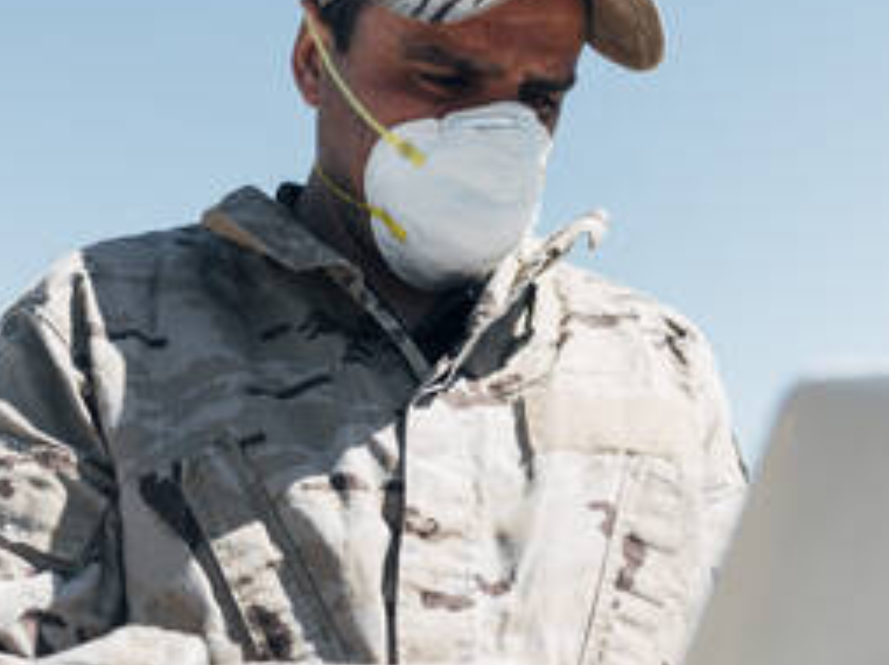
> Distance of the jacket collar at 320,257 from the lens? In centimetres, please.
125.3 cm
